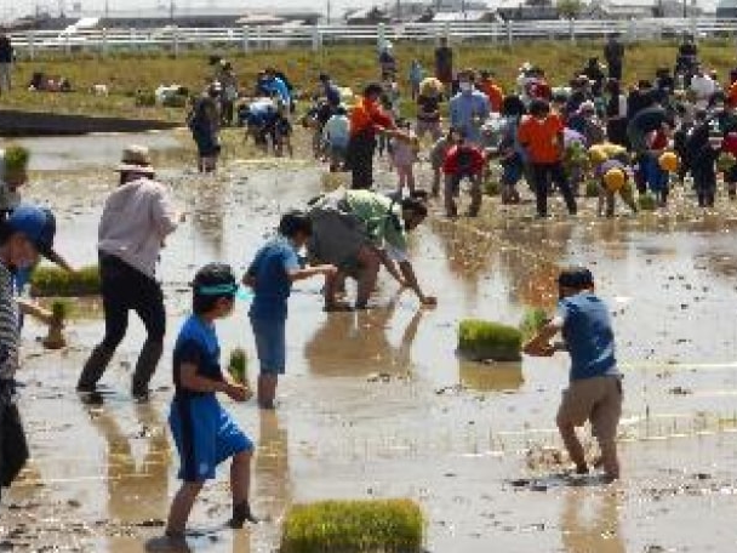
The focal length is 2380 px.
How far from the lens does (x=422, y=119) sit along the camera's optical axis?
34407 millimetres

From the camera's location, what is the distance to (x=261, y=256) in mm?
14898

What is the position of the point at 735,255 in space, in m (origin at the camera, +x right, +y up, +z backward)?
(3.56, 0.21, -23.11)

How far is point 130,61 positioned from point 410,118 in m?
13.8

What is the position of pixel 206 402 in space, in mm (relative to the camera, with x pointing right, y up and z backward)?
(-780, -605, -11492)

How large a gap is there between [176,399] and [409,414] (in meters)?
3.72

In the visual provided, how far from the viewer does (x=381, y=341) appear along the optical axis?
18.1 m

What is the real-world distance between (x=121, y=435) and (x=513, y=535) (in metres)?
3.53

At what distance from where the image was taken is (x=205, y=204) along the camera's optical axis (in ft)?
94.4

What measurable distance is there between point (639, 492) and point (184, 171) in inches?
850

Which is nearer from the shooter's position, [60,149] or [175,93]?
[60,149]

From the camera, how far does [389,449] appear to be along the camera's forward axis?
1386cm

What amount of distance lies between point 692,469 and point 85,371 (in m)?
4.52

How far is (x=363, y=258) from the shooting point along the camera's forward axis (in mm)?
19156

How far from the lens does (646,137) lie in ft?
93.4

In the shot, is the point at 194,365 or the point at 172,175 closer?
the point at 194,365

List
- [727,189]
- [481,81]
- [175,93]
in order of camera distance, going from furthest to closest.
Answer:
1. [175,93]
2. [481,81]
3. [727,189]

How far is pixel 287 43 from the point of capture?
58343mm

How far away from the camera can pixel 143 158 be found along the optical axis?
51.3 feet

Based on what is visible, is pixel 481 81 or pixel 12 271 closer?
pixel 12 271

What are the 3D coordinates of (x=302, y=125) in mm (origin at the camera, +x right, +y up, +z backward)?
(-1163, 2657, -41968)

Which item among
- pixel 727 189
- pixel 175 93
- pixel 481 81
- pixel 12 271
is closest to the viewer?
pixel 12 271

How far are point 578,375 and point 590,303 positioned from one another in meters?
0.40
